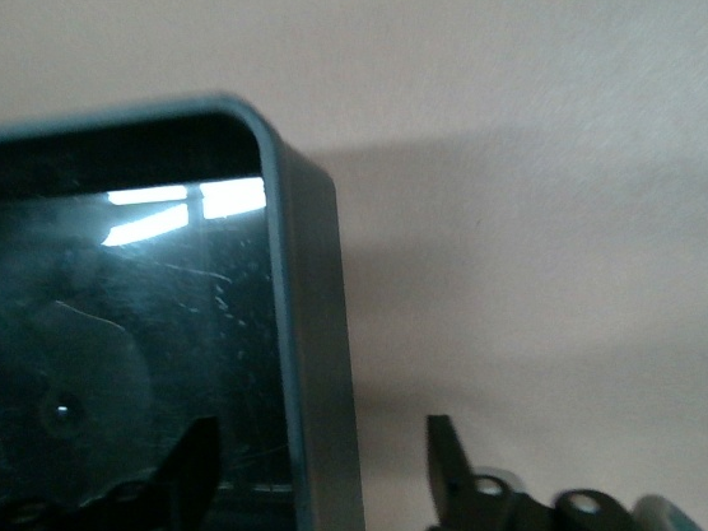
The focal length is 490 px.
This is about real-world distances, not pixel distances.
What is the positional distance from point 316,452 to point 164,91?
0.178m

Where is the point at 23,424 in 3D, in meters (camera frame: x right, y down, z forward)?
(-0.170, 0.082, 0.252)

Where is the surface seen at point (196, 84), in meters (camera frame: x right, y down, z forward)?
(-0.071, -0.082, 0.220)

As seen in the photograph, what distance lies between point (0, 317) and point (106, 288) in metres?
0.064

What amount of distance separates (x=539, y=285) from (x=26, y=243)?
0.793 feet

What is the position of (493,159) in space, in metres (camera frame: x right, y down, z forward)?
(0.057, -0.043, 0.201)

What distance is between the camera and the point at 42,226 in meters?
0.237

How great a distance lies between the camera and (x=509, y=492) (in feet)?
0.363

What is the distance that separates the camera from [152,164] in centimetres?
16.4

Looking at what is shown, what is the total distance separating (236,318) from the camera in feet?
0.731

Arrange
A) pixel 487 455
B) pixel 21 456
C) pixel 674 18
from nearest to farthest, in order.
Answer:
pixel 674 18 < pixel 487 455 < pixel 21 456

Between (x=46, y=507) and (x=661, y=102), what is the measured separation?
0.760 ft

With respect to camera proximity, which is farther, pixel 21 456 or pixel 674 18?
pixel 21 456

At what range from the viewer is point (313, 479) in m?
0.124

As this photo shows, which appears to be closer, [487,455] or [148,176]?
[148,176]

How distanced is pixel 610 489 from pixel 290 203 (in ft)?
0.604

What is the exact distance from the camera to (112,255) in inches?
9.11

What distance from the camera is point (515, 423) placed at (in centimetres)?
21.3

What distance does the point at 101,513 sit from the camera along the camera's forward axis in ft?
0.351

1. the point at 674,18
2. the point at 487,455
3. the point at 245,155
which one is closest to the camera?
the point at 245,155

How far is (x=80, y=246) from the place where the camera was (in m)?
0.234

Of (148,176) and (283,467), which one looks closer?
(148,176)

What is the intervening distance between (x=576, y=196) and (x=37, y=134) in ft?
0.602
